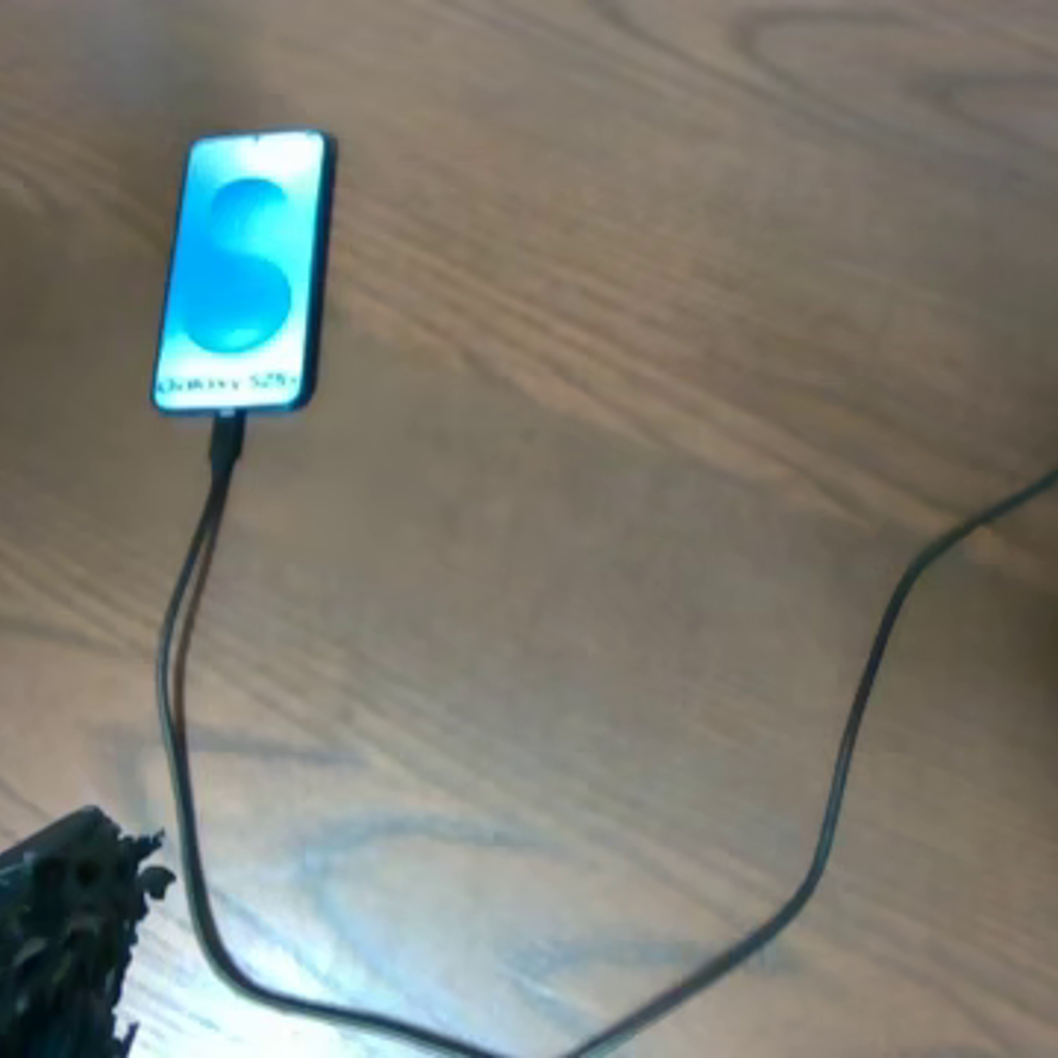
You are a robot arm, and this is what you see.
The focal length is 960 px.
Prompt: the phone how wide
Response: 0.076 meters

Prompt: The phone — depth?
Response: 0.452 meters

